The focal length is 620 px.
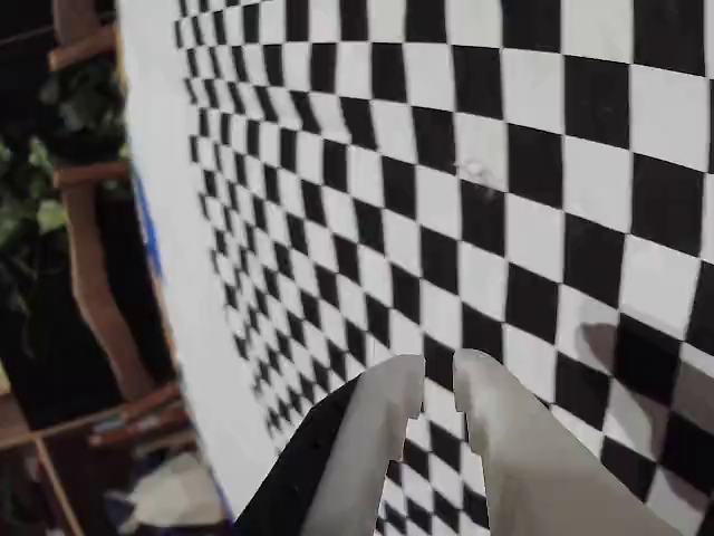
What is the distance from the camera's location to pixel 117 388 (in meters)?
1.160

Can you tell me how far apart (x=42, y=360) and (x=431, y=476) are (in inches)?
42.01

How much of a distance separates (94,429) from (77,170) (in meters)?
0.711

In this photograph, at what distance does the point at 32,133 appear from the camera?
83.1 centimetres

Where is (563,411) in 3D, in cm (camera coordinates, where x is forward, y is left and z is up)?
(17.2, -4.8, -4.4)

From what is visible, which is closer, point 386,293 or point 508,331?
point 508,331

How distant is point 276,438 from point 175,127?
23.8cm

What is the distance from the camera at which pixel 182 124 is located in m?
0.392

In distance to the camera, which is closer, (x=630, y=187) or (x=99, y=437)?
(x=630, y=187)

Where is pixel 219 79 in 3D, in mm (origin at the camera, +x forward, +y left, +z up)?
(315, 102, 103)

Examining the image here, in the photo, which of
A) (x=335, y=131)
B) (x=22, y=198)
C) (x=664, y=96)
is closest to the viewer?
(x=664, y=96)

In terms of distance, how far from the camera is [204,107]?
351 mm

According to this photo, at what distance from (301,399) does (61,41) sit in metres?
0.501

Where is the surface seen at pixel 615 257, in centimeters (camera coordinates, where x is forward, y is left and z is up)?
(14.2, -5.2, 0.2)

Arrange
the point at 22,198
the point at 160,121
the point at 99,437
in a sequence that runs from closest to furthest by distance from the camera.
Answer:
the point at 160,121 → the point at 22,198 → the point at 99,437

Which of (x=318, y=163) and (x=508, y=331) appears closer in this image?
(x=508, y=331)

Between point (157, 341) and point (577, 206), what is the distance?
0.801 meters

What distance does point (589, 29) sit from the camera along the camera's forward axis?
126mm

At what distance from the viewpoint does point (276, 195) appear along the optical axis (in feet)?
0.953

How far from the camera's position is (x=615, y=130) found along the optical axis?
0.131 metres

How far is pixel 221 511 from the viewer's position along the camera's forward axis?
128.3 centimetres

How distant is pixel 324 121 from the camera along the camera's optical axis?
234 mm

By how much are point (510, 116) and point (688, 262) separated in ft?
0.203
